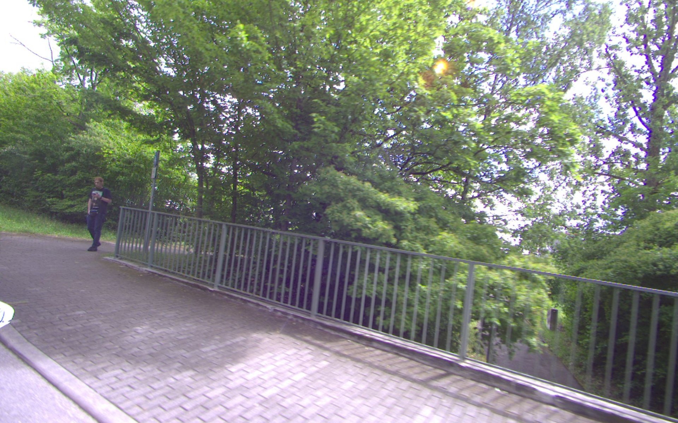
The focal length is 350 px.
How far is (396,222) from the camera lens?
5.35m

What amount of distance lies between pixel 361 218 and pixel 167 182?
37.4 ft

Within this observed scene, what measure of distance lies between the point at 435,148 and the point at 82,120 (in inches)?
610

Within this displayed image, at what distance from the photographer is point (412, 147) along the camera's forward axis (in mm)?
8159

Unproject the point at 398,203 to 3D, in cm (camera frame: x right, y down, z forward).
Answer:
(83, -24, 499)

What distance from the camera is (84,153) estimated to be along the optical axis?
12422mm

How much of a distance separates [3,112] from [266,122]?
17.9 metres

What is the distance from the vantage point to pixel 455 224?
6730 mm

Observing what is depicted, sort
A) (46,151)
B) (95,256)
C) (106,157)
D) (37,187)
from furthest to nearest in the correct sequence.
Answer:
(37,187) > (46,151) > (106,157) > (95,256)

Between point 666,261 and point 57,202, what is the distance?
19.4 m

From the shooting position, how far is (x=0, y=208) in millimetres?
14921

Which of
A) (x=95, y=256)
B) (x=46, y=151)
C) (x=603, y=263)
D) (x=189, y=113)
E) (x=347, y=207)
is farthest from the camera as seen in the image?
(x=46, y=151)

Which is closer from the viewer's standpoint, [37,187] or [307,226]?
[307,226]

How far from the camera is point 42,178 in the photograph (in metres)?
13.9

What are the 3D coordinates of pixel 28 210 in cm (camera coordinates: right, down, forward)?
(-1373, -44, 1532)

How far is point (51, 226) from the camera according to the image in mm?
11748

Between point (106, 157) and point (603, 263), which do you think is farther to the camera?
point (106, 157)

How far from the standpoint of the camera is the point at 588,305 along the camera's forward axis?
43.7 feet

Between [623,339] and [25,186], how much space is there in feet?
83.3

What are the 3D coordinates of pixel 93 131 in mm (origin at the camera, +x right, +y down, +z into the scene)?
(-9173, -3203, 12957)

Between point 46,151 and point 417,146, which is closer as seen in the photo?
point 417,146

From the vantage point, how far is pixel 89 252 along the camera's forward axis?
8.54 metres

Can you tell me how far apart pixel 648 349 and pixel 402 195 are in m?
10.2
